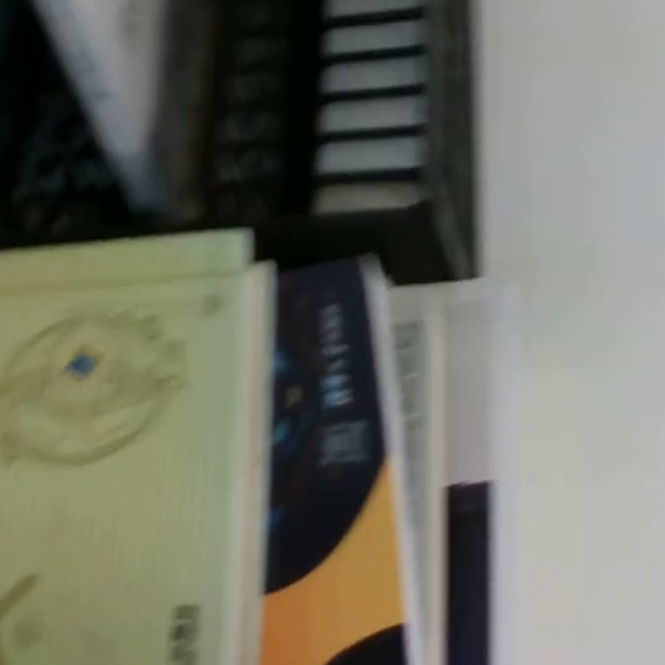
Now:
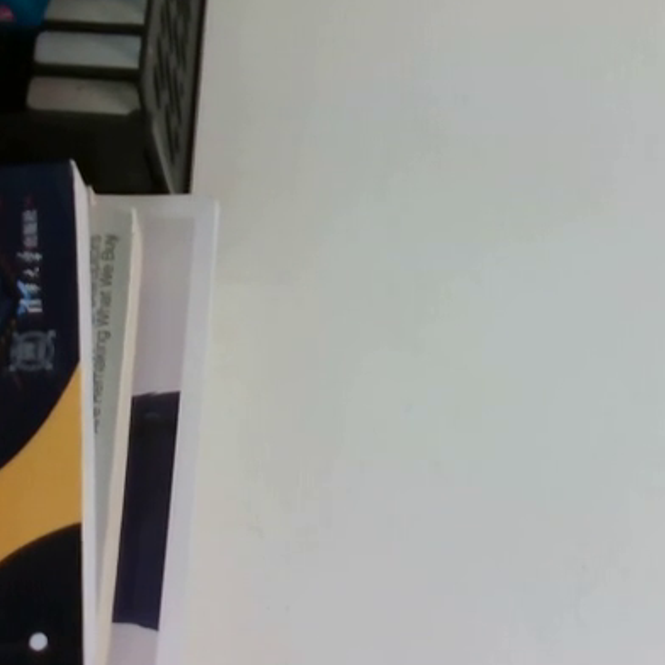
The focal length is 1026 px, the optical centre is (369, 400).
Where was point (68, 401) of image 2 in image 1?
[380, 491]
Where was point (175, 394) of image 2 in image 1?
[484, 484]
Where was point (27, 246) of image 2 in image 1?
[329, 341]
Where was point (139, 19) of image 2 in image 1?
[415, 120]
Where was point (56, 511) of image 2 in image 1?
[379, 609]
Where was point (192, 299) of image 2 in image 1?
[493, 382]
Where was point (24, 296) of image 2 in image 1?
[330, 389]
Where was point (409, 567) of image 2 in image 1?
out of view
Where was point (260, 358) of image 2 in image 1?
[566, 441]
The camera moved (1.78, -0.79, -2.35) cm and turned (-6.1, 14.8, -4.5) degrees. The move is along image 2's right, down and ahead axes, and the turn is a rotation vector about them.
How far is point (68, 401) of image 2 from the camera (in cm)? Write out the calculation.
Same point in image 1: (380, 491)
Lens distortion: small
With the camera's turn undone = (380, 491) rotated by (6.1, -14.8, 4.5) degrees = (107, 372)
Disparity in x = 107 − 68 = 39 px
Pixels from centre = 107 − 369 = -262 px
Depth = (focal length × move right − pixels from centre × move ahead) / disparity = (1026 × 1.78 − (-262) × (-2.35)) / 39 = (1826.28 − 615.7) / 39 = 1210.58 / 39 = 31.0 cm
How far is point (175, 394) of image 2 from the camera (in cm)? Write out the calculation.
Same point in image 1: (484, 484)
Lens distortion: small
With the camera's turn undone = (484, 484) rotated by (6.1, -14.8, 4.5) degrees = (215, 373)
Disparity in x = 215 − 175 = 40 px
Pixels from centre = 215 − 369 = -154 px
Depth = (focal length × move right − pixels from centre × move ahead) / disparity = (1026 × 1.78 − (-154) × (-2.35)) / 40 = (1826.28 − 361.9) / 40 = 1464.38 / 40 = 36.6 cm
